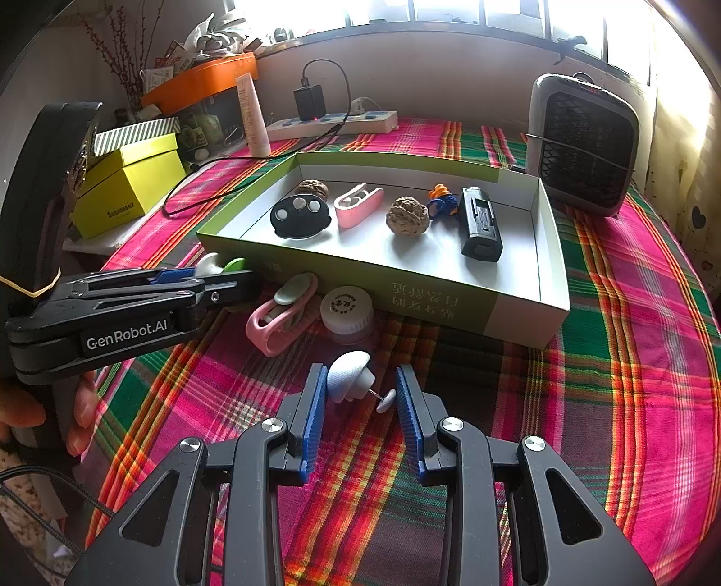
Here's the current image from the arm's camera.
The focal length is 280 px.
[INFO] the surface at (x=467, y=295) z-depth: 12.0 cm
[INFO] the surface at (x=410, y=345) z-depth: 14.0 cm
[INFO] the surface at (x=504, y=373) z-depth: 12.2 cm
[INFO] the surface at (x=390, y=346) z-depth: 14.1 cm
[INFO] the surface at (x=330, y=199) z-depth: 24.5 cm
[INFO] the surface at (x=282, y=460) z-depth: 6.7 cm
